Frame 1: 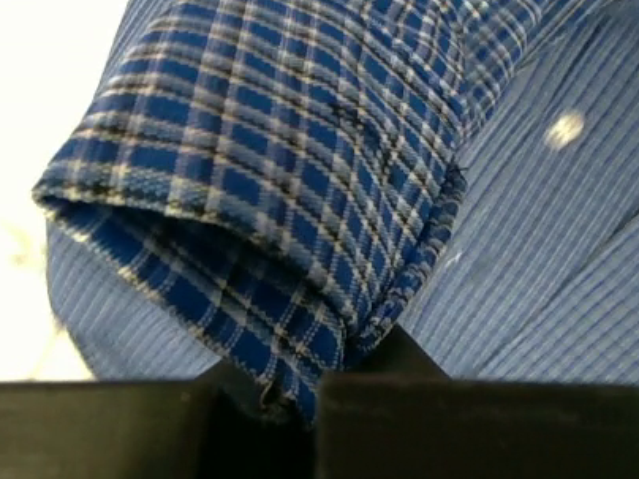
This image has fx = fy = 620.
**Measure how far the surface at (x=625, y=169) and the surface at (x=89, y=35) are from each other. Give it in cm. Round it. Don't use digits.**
Thirty-three centimetres

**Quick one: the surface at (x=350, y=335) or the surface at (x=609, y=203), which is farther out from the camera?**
The surface at (x=609, y=203)

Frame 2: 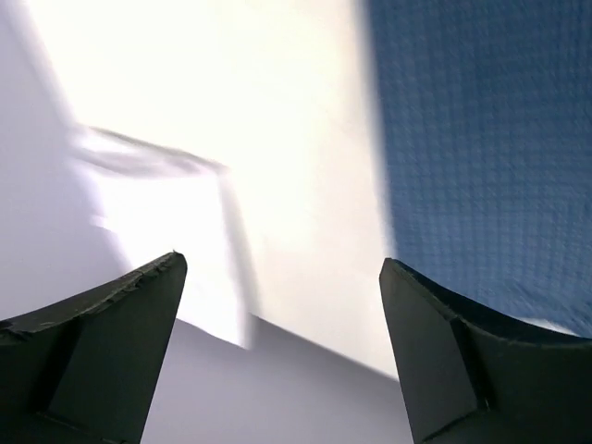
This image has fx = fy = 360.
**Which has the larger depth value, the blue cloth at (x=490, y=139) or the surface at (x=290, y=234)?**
The surface at (x=290, y=234)

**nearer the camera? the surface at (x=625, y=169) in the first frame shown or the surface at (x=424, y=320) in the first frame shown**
The surface at (x=625, y=169) in the first frame shown

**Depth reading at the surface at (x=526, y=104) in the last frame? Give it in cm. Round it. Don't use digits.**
Eighteen centimetres

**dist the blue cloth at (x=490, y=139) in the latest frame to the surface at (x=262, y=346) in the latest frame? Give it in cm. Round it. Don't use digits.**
Thirty-nine centimetres

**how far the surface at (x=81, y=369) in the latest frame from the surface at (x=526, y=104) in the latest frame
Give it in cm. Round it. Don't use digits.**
Twenty-one centimetres

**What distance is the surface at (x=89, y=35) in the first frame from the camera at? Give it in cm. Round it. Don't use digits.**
Forty centimetres

